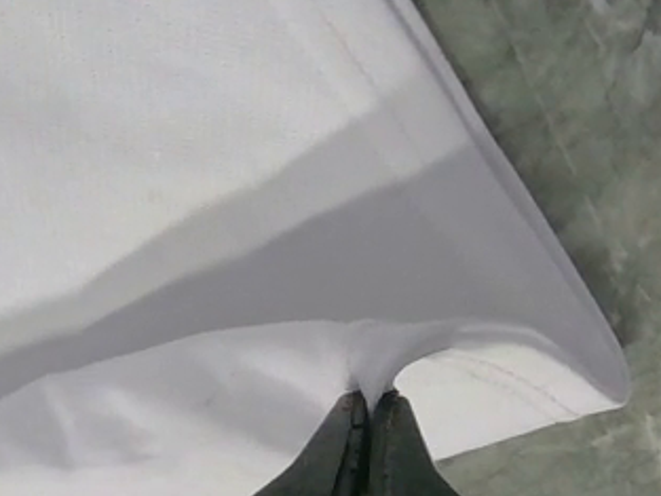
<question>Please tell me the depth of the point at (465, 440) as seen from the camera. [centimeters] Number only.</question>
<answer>23.9</answer>
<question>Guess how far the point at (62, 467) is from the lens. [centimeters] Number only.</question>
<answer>27.3</answer>
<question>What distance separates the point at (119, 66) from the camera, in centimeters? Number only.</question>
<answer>16.9</answer>
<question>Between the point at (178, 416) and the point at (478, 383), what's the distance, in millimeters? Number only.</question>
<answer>90</answer>
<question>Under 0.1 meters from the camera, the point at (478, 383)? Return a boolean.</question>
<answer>false</answer>
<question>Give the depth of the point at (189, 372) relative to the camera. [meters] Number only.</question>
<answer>0.233</answer>
